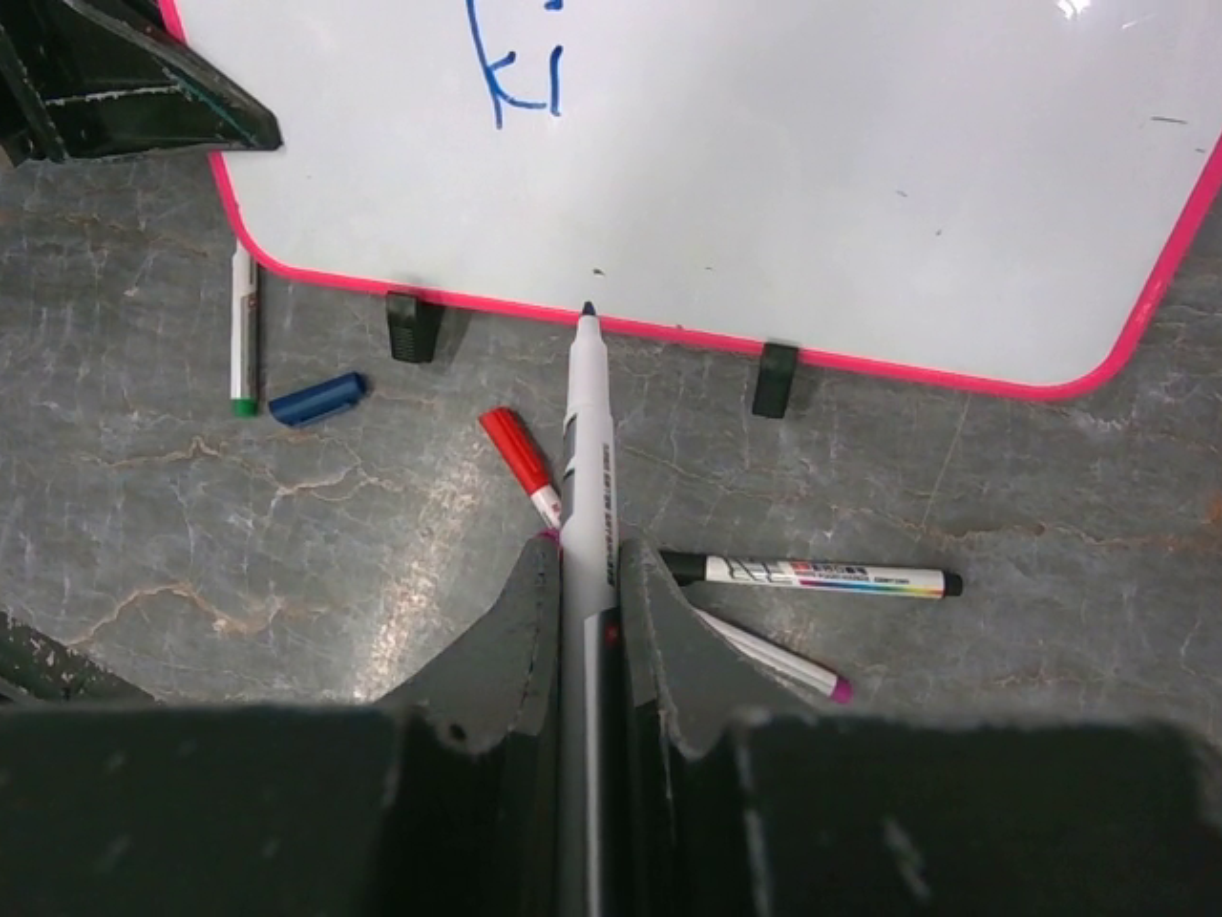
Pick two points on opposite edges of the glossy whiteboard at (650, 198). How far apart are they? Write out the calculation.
True size ≈ 34.9 cm
Edges: (226, 198), (1209, 198)
Size in pixels = 1209 − 226 = 983 px
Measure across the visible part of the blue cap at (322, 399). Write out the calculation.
True size ≈ 4.3 cm
Edges: (274, 417), (366, 385)
Size in pixels = √((366 − 274)² + (417 − 385)²) = 97 px
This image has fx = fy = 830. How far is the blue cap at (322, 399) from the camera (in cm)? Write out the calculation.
Distance from the camera = focal length × true size ÷ size in pixels = 830 × 4.3 ÷ 97 = 36.8 cm
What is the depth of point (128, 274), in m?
0.387
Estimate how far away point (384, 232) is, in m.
0.329
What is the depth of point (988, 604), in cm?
32.8
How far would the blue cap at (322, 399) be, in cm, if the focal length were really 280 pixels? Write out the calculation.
Distance from the camera = focal length × true size ÷ size in pixels = 280 × 4.3 ÷ 97 = 12.4 cm
